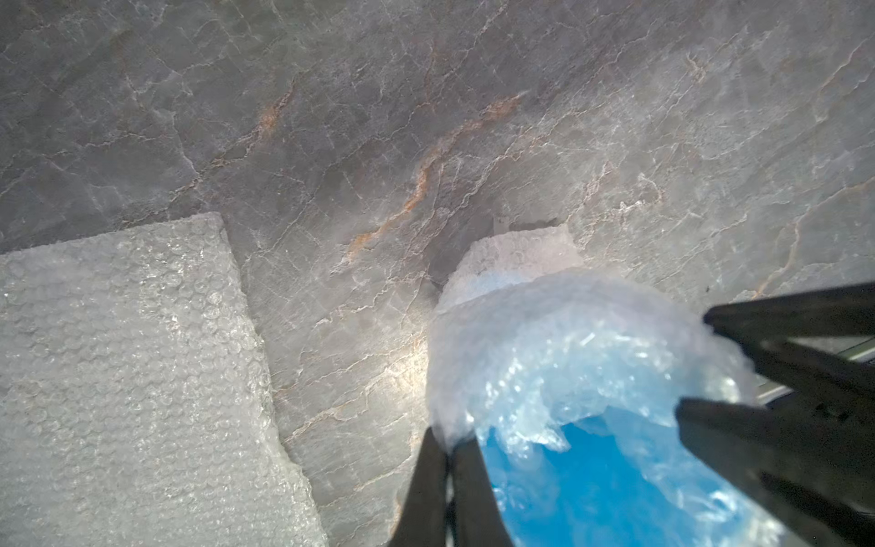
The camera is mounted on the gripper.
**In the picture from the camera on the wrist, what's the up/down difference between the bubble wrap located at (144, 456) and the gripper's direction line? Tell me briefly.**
Just 146 mm down.

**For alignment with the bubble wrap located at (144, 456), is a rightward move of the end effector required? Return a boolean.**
False

